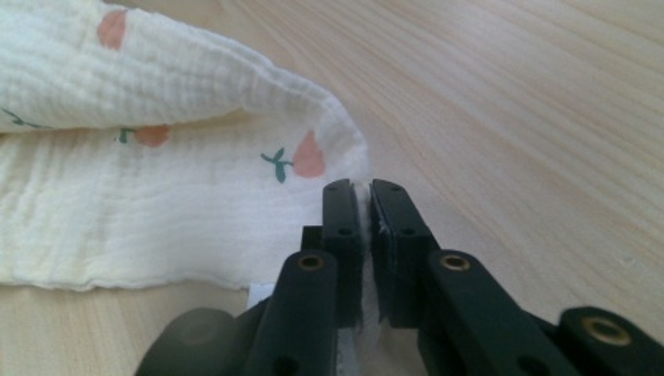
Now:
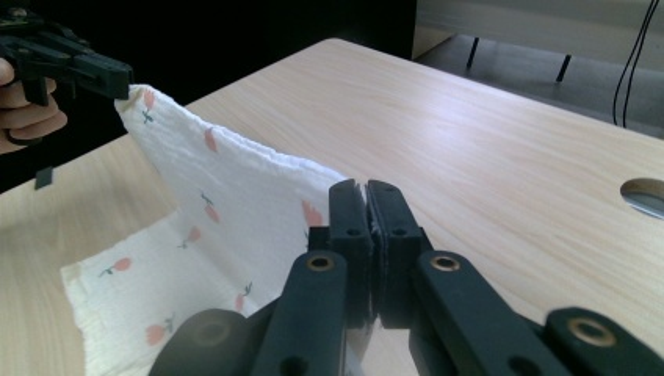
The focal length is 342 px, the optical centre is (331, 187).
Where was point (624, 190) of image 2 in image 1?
out of view
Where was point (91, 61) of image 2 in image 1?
out of view
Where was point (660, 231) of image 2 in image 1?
out of view
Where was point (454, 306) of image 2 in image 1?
on the gripper
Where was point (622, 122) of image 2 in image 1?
out of view
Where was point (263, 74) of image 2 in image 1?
out of view
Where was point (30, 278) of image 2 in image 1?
out of view
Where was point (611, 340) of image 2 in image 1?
on the gripper
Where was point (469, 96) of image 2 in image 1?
out of view
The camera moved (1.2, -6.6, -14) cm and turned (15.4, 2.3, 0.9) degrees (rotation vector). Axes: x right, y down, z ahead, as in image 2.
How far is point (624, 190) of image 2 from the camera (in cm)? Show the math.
In image 1: out of view, so can't triangulate
Estimated depth ≈ 29.9 cm
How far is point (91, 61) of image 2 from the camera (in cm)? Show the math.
In image 1: out of view, so can't triangulate
Estimated depth ≈ 25.9 cm
